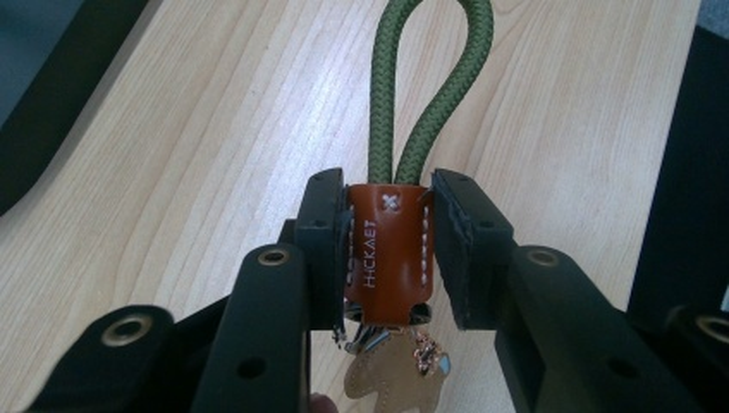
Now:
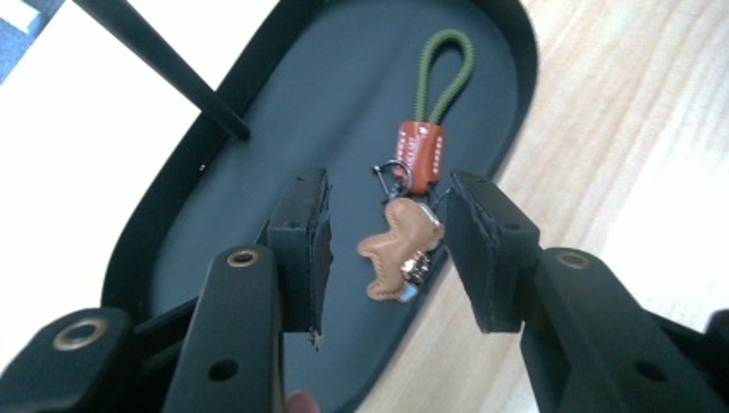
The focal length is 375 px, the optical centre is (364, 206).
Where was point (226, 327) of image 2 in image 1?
on the gripper
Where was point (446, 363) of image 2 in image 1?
[117, 154]
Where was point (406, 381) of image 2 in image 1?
[75, 177]
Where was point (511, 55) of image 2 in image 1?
out of view
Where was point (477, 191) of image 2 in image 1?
on the gripper
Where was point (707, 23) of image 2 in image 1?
out of view
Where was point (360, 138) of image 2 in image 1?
out of view
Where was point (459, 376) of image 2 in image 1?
[131, 163]
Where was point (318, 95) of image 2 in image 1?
out of view
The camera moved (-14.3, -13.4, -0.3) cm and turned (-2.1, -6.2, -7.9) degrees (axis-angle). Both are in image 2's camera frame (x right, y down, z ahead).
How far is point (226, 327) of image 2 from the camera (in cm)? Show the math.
Same point in image 1: it moves with the camera, so can't triangulate
Estimated depth ≈ 5.8 cm
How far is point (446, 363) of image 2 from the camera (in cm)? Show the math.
Same point in image 1: (117, 154)
Lens distortion: small
Corrected for the turn = (117, 154) rotated by (2.1, 6.2, 7.9) degrees = (180, 114)
Parallax in x = 180 − 446 = -266 px
Pixels from centre = 180 − 364 = -184 px
Depth = (focal length × move right − pixels from centre × move ahead) / parallax = (375 × (-14.3) − (-184) × (-0.3)) / (-266) = (-5362.5 − 55.2) / (-266) = -5417.7 / (-266) = 20.4 cm
